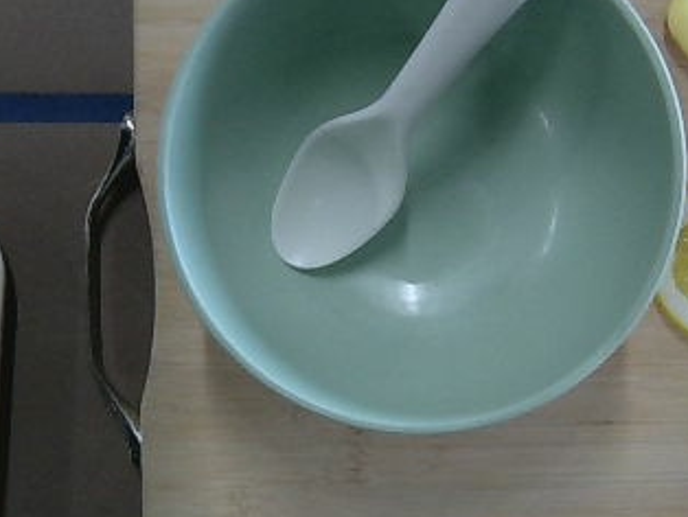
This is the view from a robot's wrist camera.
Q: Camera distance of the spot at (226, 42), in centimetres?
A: 27.3
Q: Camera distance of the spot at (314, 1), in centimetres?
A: 28.4
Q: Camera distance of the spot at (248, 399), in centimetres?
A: 33.3
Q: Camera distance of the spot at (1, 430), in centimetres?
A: 34.8
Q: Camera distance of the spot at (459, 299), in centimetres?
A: 30.7
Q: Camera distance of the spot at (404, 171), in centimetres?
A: 28.9
